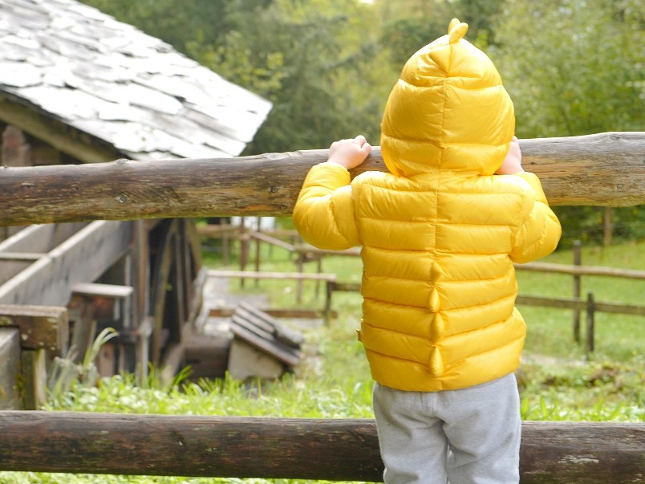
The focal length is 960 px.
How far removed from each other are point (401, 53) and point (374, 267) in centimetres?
2619

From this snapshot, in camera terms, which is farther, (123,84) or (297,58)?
(297,58)

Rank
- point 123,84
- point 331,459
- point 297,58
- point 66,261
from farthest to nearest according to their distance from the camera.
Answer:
point 297,58
point 123,84
point 66,261
point 331,459

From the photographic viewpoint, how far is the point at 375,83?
30.1m

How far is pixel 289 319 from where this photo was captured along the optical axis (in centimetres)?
1814

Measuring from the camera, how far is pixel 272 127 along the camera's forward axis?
26.8 metres

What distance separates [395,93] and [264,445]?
39.9 inches

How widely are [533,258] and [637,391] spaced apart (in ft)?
30.7

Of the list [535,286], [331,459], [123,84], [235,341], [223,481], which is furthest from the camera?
[535,286]

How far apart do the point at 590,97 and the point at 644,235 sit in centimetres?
390

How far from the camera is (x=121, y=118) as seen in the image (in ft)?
24.9

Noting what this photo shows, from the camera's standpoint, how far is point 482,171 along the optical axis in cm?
222

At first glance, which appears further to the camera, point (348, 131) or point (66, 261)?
point (348, 131)

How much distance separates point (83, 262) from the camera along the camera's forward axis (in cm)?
691

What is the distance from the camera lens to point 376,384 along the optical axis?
2488 millimetres

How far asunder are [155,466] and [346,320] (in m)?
15.5

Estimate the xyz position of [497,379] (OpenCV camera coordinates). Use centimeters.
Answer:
(41, 33, 237)

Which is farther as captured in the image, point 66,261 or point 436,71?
point 66,261

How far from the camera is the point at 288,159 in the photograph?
2597 mm

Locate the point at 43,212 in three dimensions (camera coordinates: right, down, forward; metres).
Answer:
(-0.79, -0.08, 2.65)

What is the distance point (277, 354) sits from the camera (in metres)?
12.0

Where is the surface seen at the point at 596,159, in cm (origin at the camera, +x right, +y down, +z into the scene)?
(70, -21, 259)

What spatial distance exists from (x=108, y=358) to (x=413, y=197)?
6.51 metres
